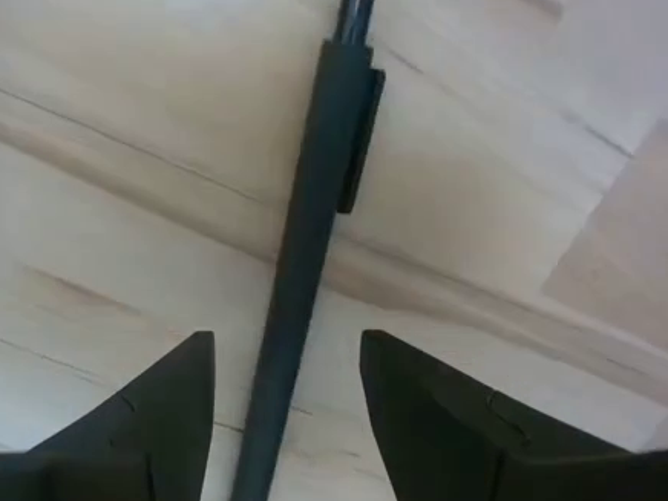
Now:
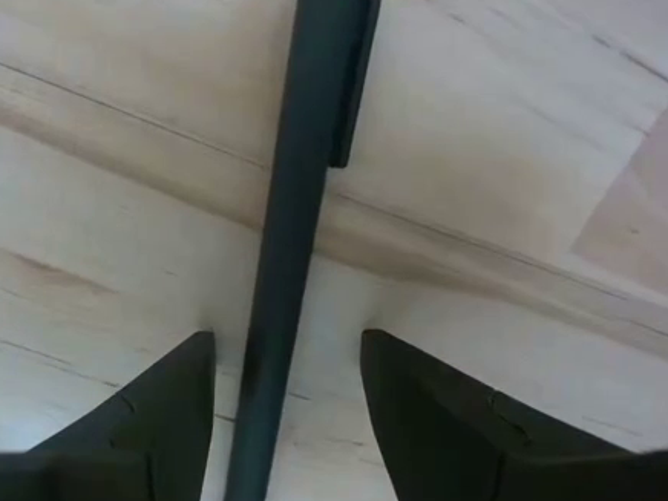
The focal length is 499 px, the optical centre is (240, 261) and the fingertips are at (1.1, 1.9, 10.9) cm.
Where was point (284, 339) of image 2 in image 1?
[292, 353]
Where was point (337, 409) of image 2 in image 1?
[337, 423]
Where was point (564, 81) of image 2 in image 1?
[537, 148]
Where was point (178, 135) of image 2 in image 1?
[209, 180]
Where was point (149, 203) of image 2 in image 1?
[177, 237]
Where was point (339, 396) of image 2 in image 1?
[339, 411]
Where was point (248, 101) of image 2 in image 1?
[268, 154]
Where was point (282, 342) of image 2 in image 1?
[290, 356]
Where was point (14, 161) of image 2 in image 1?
[59, 196]
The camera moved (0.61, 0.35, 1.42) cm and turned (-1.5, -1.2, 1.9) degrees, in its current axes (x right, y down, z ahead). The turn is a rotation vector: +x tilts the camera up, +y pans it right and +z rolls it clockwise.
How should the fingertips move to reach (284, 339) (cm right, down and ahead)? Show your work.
Same point in image 1: (292, 353)
Lens distortion: small
Without the rotation = (292, 353) rotated by (1.5, 1.2, -1.9) degrees = (305, 338)
Disparity in x = 305 − 284 = 21 px
Pixels from centre = 305 − 240 = 65 px
Depth = (focal length × move right − pixels from centre × move ahead) / disparity = (499 × 0.61 − 65 × 1.42) / 21 = (304.39 − 92.3) / 21 = 212.09 / 21 = 10.1 cm
Right of the camera = (x − centre x) × depth / focal length = (284 − 240) × 10.1 / 499 = 0.9 cm
Down from the camera = (y − centre y) × depth / focal length = (339 − 261) × 10.1 / 499 = 1.6 cm
Offset = (right, down, depth) − fingertips = (0.9, 1.6, 10.1) − (1.1, 1.9, 10.9) = (-0.2, -0.3, -0.8) cm
Between the fingers? yes
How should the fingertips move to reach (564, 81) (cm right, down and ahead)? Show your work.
Same point in image 1: (537, 148)
Lens distortion: small
Without the rotation = (537, 148) rotated by (1.5, 1.2, -1.9) degrees = (549, 122)
Disparity in y = 122 − 81 = 41 px
Pixels from centre = 122 − 261 = -139 px
Depth = (focal length × move down − pixels from centre × move ahead) / disparity = (499 × 0.35 − (-139) × 1.42) / 41 = (174.65 − (-197.38)) / 41 = 372.03 / 41 = 9.1 cm
Right of the camera = (x − centre x) × depth / focal length = (564 − 240) × 9.1 / 499 = 5.9 cm
Down from the camera = (y − centre y) × depth / focal length = (81 − 261) × 9.1 / 499 = -3.3 cm
Offset = (right, down, depth) − fingertips = (5.9, -3.3, 9.1) − (1.1, 1.9, 10.9) = (4.8, -5.2, -1.8) cm
Between the fingers? no
